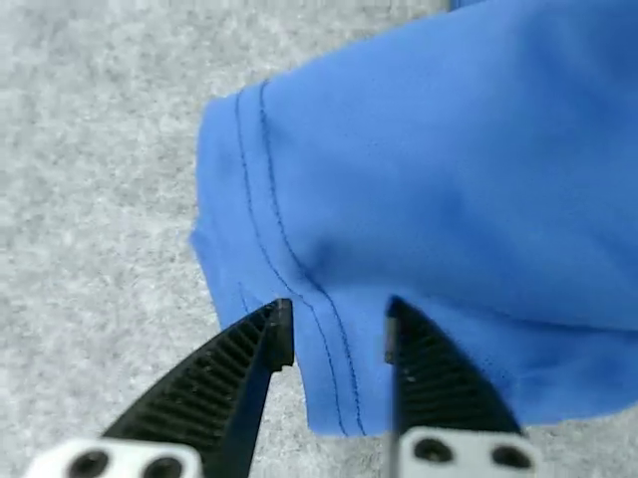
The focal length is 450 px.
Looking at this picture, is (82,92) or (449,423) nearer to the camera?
(449,423)

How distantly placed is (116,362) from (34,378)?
0.035m

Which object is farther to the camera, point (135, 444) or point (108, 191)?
point (108, 191)

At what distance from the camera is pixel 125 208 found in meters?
0.152

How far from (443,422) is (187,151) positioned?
0.353 feet

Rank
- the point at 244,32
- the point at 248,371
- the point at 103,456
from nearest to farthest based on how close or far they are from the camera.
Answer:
the point at 103,456
the point at 248,371
the point at 244,32

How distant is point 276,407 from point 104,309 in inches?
2.78

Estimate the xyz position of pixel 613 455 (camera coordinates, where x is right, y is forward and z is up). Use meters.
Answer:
(0.101, 0.148, -0.073)

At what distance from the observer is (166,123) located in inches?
5.66

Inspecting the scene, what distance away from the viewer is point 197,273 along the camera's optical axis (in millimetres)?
154

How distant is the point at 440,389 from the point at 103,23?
139 millimetres

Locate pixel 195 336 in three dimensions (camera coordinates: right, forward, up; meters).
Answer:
(-0.039, 0.159, -0.036)

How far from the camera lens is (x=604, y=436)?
147 mm

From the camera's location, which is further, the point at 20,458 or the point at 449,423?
the point at 20,458

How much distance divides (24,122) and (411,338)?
5.47 inches

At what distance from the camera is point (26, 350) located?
16.9cm

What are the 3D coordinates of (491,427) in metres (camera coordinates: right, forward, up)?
(0.032, 0.079, -0.034)

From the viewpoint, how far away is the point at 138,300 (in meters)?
0.159

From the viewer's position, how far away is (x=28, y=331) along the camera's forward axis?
0.167 m

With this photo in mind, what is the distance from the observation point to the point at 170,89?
14.1 cm

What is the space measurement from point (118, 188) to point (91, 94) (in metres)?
0.031

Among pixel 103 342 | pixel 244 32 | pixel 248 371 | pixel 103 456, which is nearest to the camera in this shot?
pixel 103 456

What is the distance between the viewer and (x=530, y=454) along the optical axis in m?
0.070
